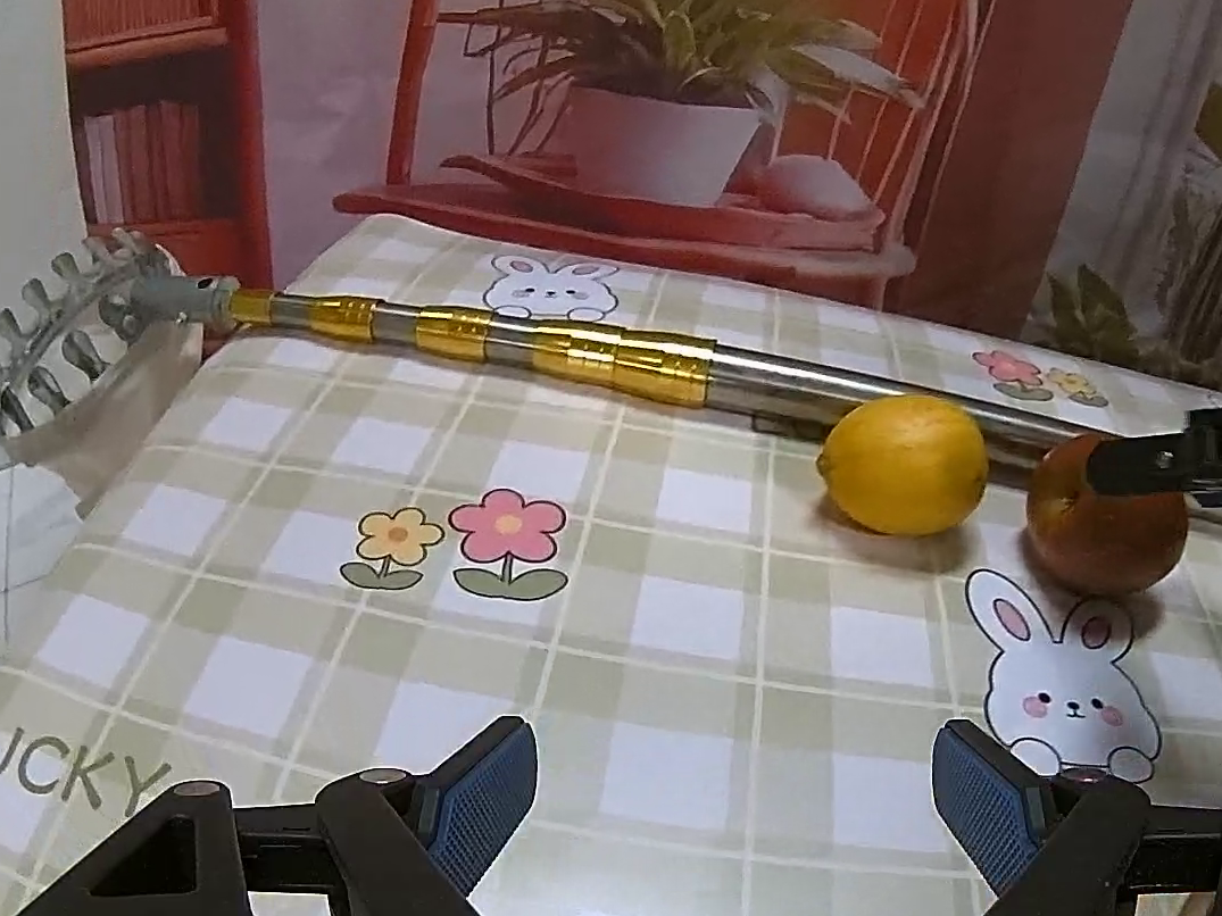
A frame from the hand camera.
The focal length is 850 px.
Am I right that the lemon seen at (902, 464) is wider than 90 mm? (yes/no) No
